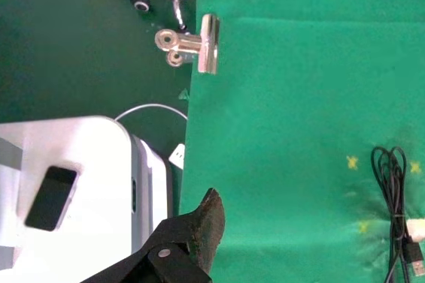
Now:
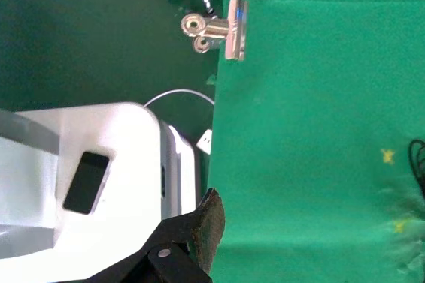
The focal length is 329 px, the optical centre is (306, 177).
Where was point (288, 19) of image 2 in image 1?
[257, 36]
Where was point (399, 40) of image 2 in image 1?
[359, 56]
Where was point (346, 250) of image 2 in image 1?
[315, 251]
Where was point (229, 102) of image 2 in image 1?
[202, 114]
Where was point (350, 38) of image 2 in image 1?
[314, 55]
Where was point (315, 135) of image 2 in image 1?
[284, 144]
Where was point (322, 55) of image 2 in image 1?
[289, 70]
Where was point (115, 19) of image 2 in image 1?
[87, 34]
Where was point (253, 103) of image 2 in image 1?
[225, 115]
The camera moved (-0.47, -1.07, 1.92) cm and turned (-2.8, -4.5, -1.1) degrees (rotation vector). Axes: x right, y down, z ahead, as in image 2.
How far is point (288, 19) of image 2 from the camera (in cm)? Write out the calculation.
In image 1: (257, 36)
Lens distortion: small
Corrected for the turn = (257, 36) rotated by (2.8, 4.5, 1.1) degrees = (285, 17)
Parallax in x = 285 - 288 = -3 px, too small to triangulate
Depth by eye ≈ 34.8 cm
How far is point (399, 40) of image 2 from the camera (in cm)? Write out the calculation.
In image 1: (359, 56)
Lens distortion: small
Corrected for the turn = (359, 56) rotated by (2.8, 4.5, 1.1) degrees = (390, 37)
Parallax in x = 390 - 399 = -9 px, too small to triangulate
Depth by eye ≈ 34.1 cm
